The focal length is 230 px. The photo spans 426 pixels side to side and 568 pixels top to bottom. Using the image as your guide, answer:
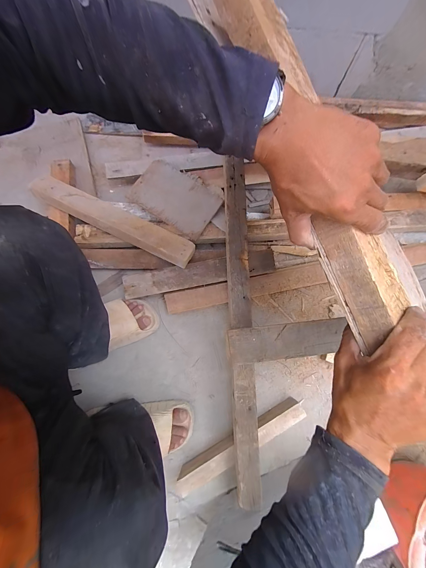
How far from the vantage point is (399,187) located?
0.79 metres

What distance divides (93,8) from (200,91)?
0.283 ft

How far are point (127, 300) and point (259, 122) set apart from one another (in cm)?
58.7

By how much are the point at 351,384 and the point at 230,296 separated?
34.4 cm

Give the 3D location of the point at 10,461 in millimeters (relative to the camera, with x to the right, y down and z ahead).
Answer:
(-194, 170, 224)

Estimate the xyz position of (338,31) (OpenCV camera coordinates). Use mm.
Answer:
(338, -680, 628)

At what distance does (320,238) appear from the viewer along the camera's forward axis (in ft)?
0.85

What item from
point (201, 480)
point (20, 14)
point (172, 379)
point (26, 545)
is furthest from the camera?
point (172, 379)

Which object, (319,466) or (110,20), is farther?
(319,466)

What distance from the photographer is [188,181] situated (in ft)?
2.33

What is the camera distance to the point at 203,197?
2.302 ft

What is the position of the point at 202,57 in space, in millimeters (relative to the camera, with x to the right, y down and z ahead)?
(-8, -168, 173)

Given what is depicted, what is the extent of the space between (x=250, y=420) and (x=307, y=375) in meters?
0.24

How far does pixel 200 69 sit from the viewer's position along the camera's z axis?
0.18m

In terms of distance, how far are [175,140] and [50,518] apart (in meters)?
0.85

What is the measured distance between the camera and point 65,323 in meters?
0.39

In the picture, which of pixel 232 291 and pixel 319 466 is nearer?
pixel 319 466

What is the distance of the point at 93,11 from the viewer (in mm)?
162

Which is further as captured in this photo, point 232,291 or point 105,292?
point 105,292

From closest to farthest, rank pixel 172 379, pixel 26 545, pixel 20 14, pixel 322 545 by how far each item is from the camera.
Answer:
pixel 20 14
pixel 26 545
pixel 322 545
pixel 172 379

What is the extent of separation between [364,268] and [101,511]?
332 millimetres

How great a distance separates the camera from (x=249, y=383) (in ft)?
1.73

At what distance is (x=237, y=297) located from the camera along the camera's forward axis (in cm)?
56.1
